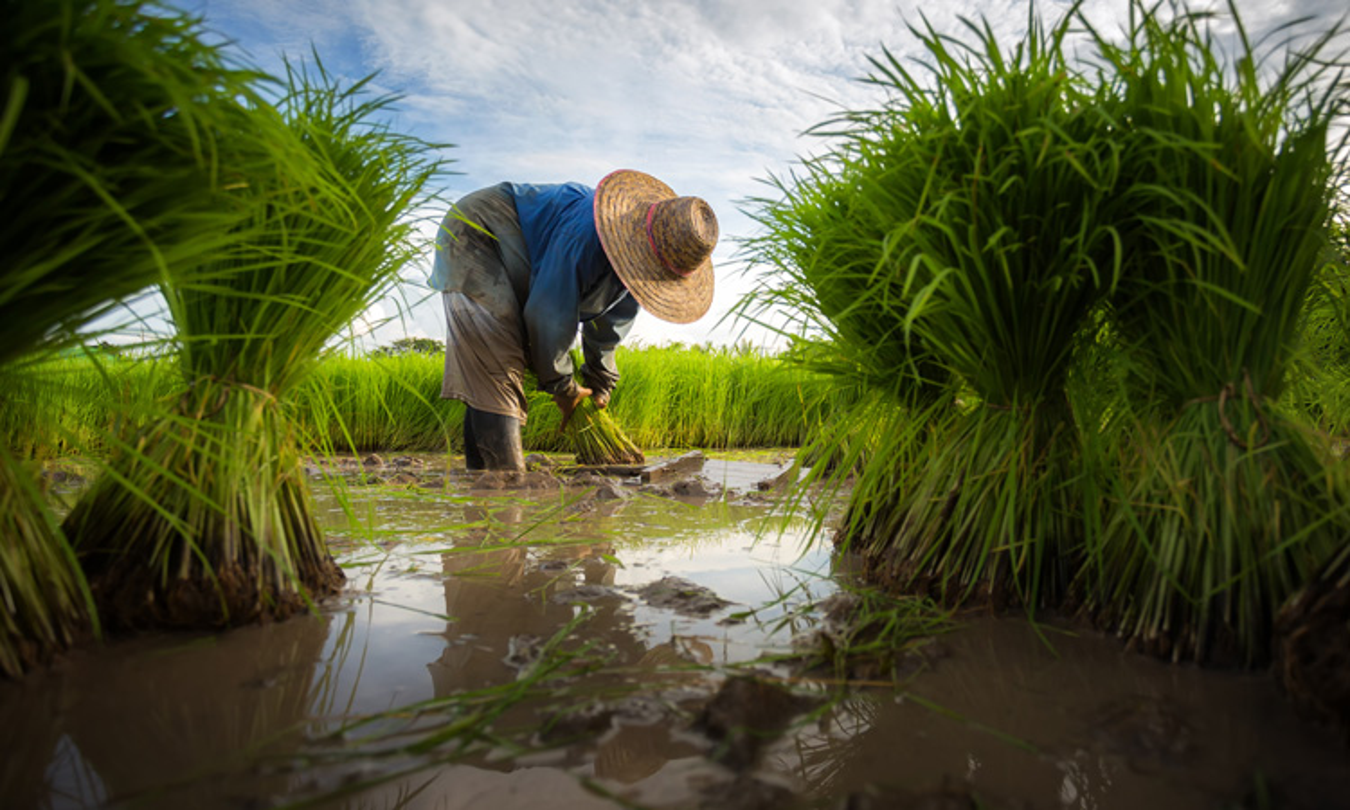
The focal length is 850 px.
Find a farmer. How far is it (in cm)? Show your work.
Position in the image: (560, 288)
Opposite edges: (441, 396), (675, 195)
Size in pixels = √((675 − 441)² + (396 − 195)²) = 308 px
True size ≈ 73.8 cm
Depth = focal length × true size / size in pixels = 850 × 73.8 / 308 = 203.7 cm
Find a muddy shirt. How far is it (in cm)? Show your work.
Position in the image: (542, 278)
Opposite edges: (477, 193), (618, 380)
Size in pixels = √((618 − 477)² + (380 − 193)²) = 234 px
True size ≈ 57.0 cm
Depth = focal length × true size / size in pixels = 850 × 57.0 / 234 = 207.1 cm
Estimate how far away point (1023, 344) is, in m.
0.958
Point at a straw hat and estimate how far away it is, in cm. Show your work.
Position in the image: (657, 243)
Opposite edges: (614, 171), (699, 317)
Size in pixels = √((699 − 614)² + (317 − 171)²) = 169 px
True size ≈ 39.5 cm
Depth = focal length × true size / size in pixels = 850 × 39.5 / 169 = 198.7 cm
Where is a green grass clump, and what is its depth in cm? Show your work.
Position in the image: (243, 369)
Opposite edges: (162, 623), (357, 83)
Size in pixels = √((357 − 162)² + (623 − 83)²) = 574 px
True size ≈ 61.7 cm
Depth = focal length × true size / size in pixels = 850 × 61.7 / 574 = 91.4 cm
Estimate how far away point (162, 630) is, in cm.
88.4
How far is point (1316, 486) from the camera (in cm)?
82.6
